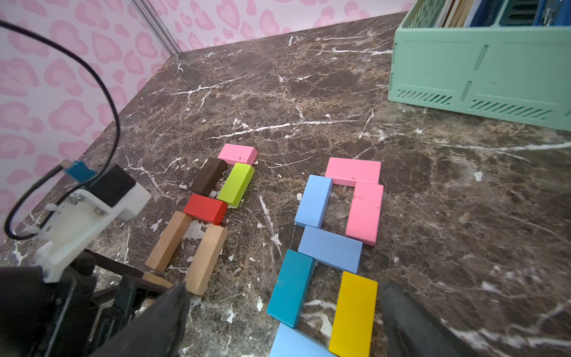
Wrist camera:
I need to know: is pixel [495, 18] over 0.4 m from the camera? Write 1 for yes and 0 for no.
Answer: 0
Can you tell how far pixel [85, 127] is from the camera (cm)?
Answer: Maybe 57.4 cm.
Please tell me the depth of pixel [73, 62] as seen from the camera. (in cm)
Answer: 53.2 cm.
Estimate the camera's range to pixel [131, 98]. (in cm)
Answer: Looks like 66.1 cm.
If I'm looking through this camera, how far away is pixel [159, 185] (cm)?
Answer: Around 36.5 cm.
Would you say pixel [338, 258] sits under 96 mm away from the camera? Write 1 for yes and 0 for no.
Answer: 0
